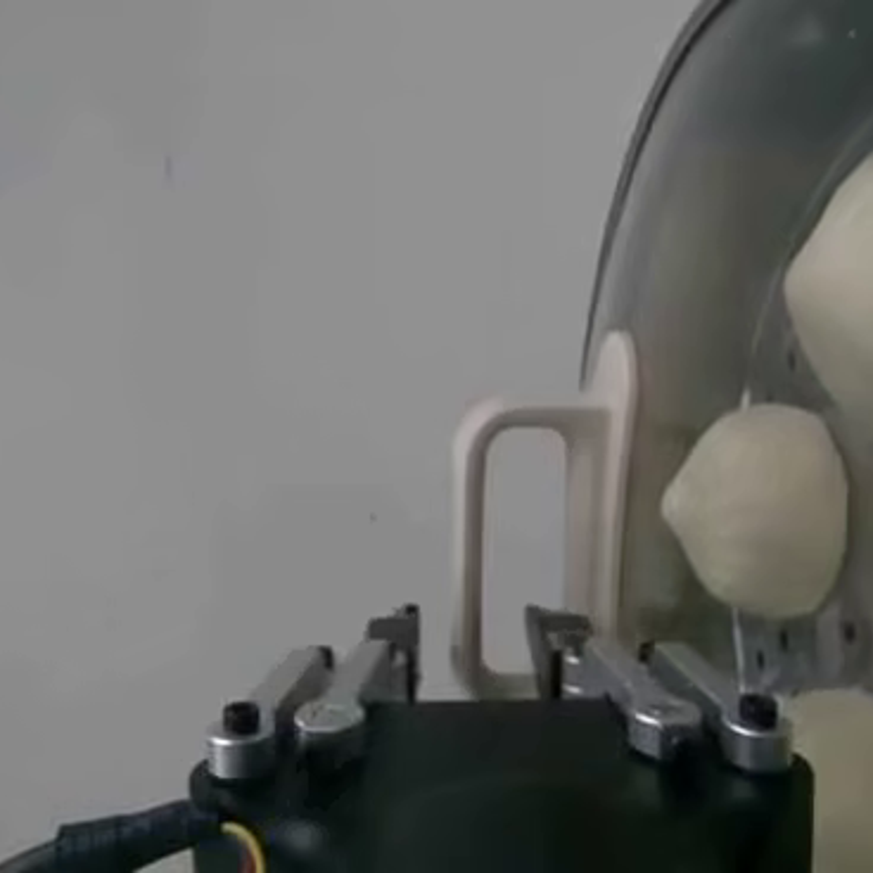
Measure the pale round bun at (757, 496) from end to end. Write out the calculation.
Real size: about 7.1 cm
Edge pixels: (717, 423), (817, 603)
Size in the image = sqrt((817 - 717)^2 + (603 - 423)^2) = 206 px
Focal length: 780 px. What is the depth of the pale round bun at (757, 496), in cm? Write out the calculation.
Distance = focal length * real size / size in the image = 780 * 7.1 / 206 = 26.9 cm
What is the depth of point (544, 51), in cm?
47.5
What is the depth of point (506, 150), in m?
0.486
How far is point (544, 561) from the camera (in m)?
0.539
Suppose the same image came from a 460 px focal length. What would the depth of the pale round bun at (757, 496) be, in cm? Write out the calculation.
Distance = focal length * real size / size in the image = 460 * 7.1 / 206 = 15.9 cm
